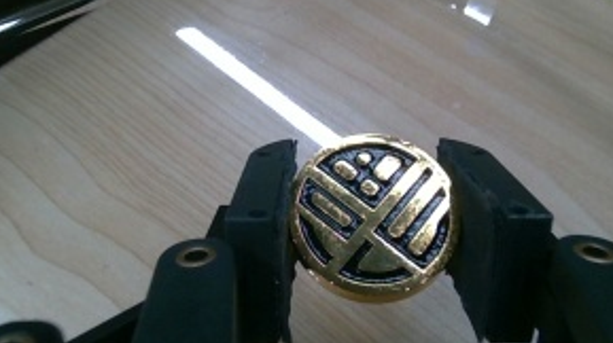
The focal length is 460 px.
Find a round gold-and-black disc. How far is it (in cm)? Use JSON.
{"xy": [372, 221], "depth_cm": 7.7}
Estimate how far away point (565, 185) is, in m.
0.15
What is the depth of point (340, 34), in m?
0.19
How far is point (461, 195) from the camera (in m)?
0.08
